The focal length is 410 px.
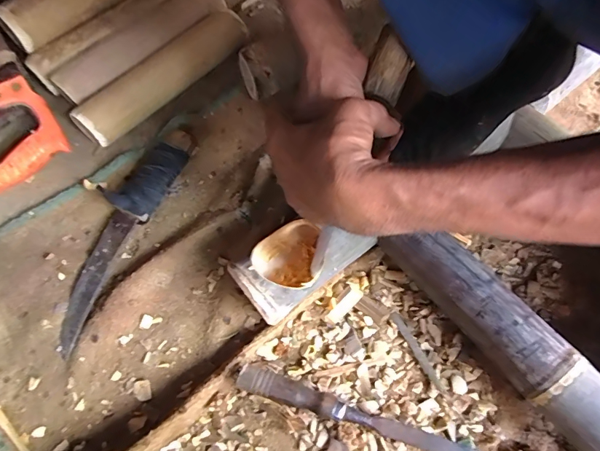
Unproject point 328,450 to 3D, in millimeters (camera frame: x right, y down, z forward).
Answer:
(28, 217, 376)

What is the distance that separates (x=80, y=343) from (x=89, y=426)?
87 mm

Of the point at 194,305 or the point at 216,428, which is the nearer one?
the point at 216,428

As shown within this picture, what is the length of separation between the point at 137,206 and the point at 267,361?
24.3 centimetres

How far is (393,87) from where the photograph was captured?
36.1 cm

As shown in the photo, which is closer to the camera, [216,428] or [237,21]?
[216,428]

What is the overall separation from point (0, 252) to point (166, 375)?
10.43 inches

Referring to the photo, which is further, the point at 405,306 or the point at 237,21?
the point at 237,21

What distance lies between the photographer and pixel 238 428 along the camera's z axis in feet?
1.322

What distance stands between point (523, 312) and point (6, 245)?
1.929ft

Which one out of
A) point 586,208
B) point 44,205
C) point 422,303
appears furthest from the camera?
point 44,205

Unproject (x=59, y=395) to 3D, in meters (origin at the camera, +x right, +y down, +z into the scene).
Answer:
(-0.244, 0.178, 0.438)

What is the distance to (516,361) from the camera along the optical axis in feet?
1.143

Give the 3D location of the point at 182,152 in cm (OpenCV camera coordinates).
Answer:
(-14.3, -8.8, 54.8)

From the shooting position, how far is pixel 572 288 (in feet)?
1.389

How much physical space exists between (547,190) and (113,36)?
0.608 meters

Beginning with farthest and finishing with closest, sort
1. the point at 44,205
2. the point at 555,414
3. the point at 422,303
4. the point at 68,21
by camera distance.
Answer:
the point at 68,21 → the point at 44,205 → the point at 422,303 → the point at 555,414

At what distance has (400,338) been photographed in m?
0.429

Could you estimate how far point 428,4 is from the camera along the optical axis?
0.308 meters

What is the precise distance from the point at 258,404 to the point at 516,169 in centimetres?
32.7

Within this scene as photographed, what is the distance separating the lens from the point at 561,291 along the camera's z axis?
16.74 inches

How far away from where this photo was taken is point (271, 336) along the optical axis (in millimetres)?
442

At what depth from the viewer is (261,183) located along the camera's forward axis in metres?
0.530
